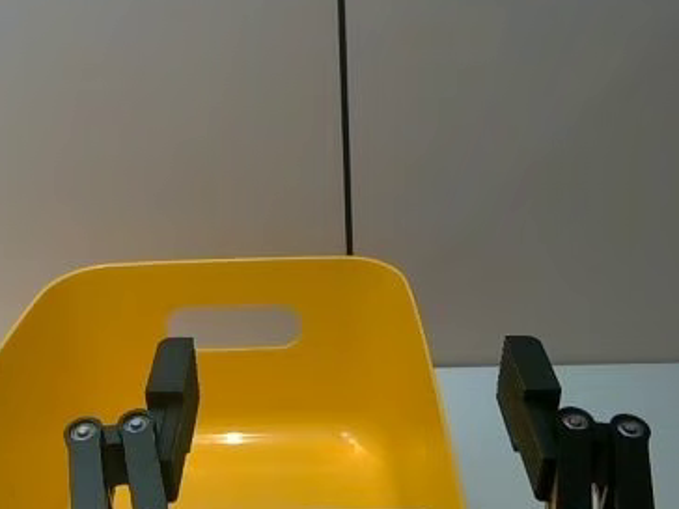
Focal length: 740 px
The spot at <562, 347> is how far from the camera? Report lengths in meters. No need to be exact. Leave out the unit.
0.52
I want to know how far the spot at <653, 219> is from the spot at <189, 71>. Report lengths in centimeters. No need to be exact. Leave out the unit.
30
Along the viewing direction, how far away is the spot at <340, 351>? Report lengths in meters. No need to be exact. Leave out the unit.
0.44
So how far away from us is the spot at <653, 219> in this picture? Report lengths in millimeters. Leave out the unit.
470
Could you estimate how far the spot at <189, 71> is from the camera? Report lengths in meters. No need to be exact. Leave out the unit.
0.43
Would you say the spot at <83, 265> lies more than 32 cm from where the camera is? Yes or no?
yes
